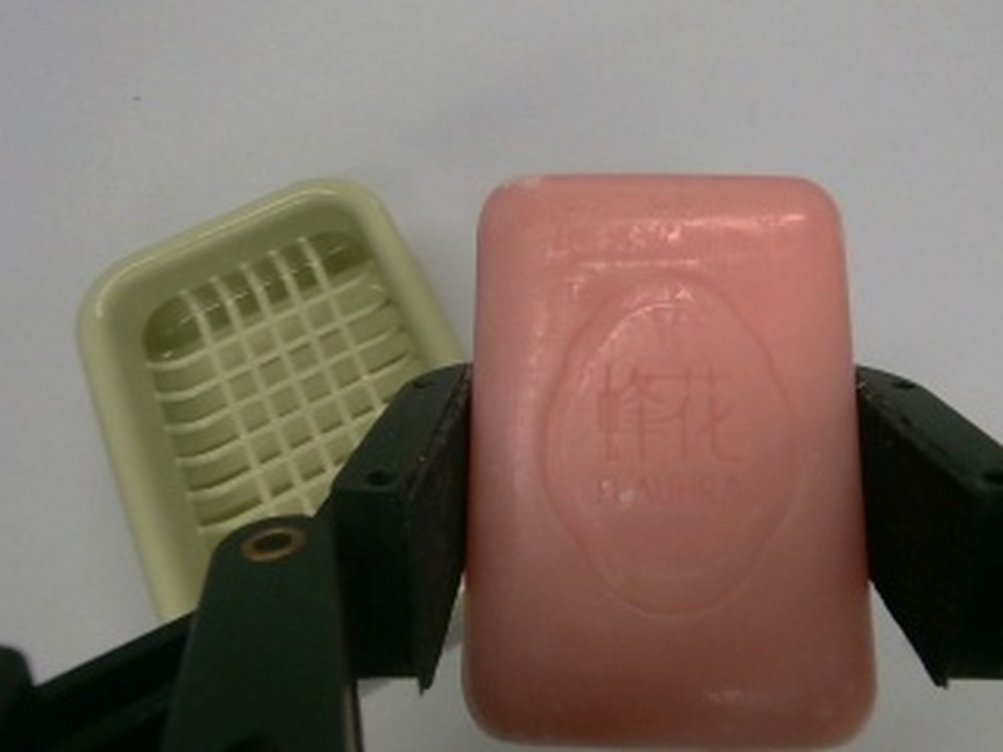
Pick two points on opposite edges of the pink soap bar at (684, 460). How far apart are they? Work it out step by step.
Actual size: about 4.9 cm
Edge pixels: (474, 460), (857, 460)
Size in pixels = 857 - 474 = 383 px
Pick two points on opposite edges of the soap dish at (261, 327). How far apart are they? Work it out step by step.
Actual size: about 8.5 cm
Edge pixels: (110, 457), (432, 296)
Size in pixels = sqrt((432 - 110)^2 + (457 - 296)^2) = 360 px
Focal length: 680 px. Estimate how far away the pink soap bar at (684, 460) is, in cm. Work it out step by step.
Depth = focal length * actual size / size in pixels = 680 * 4.9 / 383 = 8.7 cm
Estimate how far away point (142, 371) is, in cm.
17.7
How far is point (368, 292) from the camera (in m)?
0.190
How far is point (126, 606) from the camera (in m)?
0.179
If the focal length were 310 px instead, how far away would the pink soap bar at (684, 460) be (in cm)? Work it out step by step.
Depth = focal length * actual size / size in pixels = 310 * 4.9 / 383 = 4.0 cm
